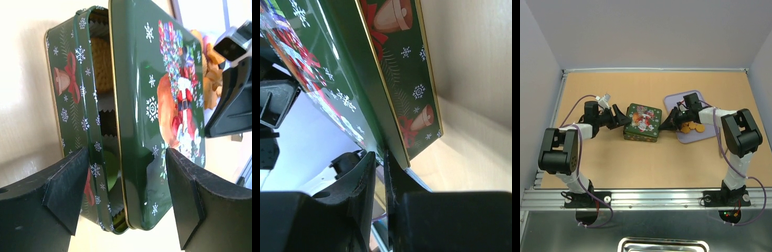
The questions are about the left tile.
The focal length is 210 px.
| the dark pleated cup @ 106,123 depth (from camera) | 6.0 in |
| the lid @ 144,79 observed depth | 5.3 in |
| range offset point 251,111 behind point 122,128 | 4.6 in |
| more distant: point 123,68 or point 207,58 | Point 207,58 |
| distance from camera to point 224,147 | 19.3 in |
